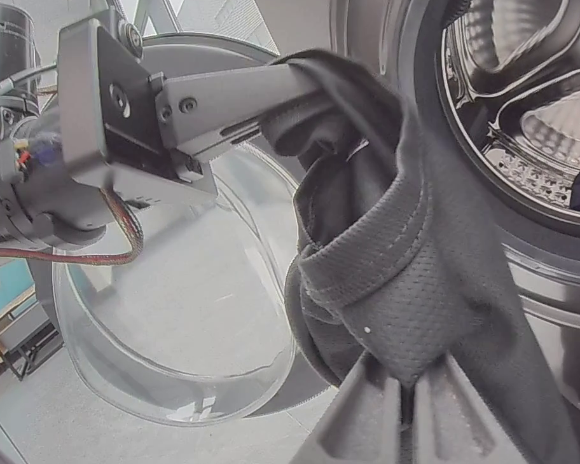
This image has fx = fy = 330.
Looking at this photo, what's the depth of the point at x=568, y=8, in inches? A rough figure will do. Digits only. 10
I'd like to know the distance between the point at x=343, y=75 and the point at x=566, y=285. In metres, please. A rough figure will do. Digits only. 0.30
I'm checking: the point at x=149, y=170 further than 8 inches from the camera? no
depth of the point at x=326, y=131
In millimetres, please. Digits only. 126
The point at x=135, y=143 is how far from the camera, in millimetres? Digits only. 115
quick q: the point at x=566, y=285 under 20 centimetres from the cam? no
